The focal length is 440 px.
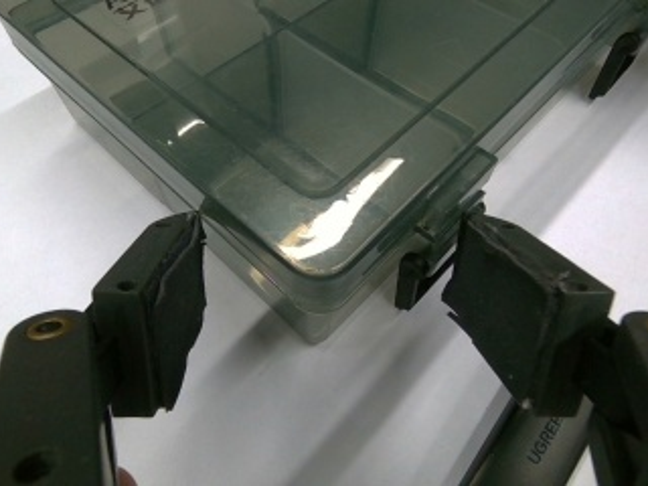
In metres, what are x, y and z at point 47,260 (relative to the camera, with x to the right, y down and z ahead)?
(-0.085, 0.005, 0.130)

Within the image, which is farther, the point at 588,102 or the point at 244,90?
the point at 588,102

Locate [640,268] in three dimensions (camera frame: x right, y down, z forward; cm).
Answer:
(9.4, 0.8, 13.6)

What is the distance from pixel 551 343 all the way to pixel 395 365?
55 mm

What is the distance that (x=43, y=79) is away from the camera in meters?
0.171

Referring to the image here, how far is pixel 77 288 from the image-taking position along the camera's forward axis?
0.125 meters

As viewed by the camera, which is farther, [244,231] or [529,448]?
[529,448]

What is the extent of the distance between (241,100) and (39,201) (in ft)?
0.294

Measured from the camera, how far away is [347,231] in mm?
88

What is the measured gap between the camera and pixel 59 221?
137 mm

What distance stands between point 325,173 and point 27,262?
0.327 feet

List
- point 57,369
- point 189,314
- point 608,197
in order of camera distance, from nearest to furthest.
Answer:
point 57,369
point 189,314
point 608,197

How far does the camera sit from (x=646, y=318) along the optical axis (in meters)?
0.063

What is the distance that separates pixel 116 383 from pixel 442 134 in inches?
3.25

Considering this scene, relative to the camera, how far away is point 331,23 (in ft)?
0.400

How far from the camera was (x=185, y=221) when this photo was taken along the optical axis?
85mm

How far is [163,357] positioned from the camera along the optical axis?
67 millimetres

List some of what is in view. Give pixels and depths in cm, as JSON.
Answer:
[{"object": "black latch", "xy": [418, 278], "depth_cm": 9.9}]
